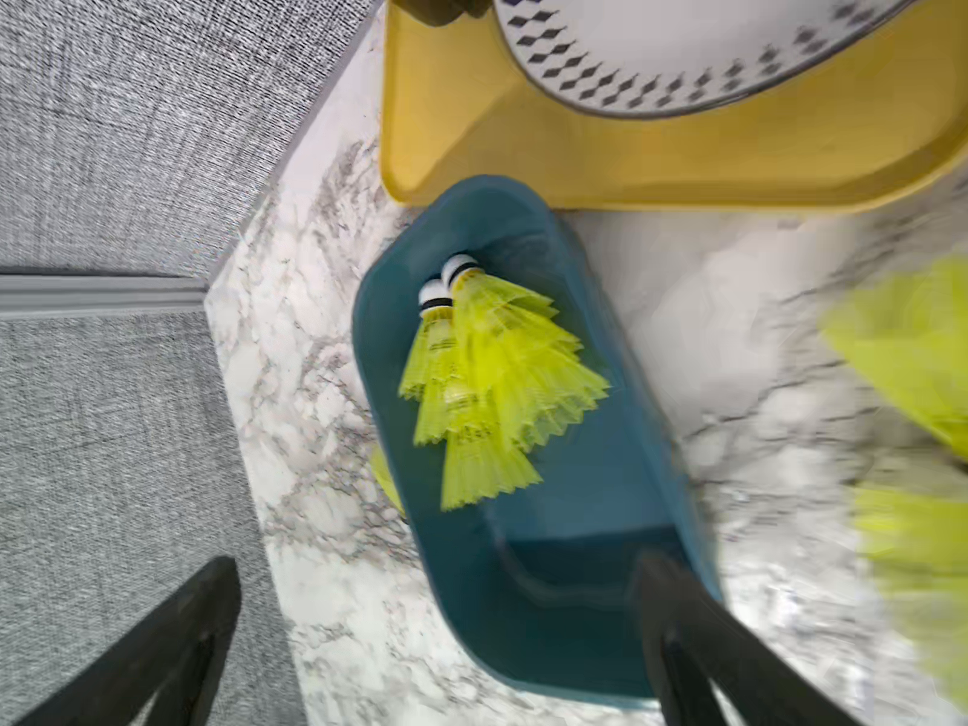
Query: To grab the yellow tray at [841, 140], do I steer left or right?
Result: right
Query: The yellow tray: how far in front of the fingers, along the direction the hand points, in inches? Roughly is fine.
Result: 5 inches
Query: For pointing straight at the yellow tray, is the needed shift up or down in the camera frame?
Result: up
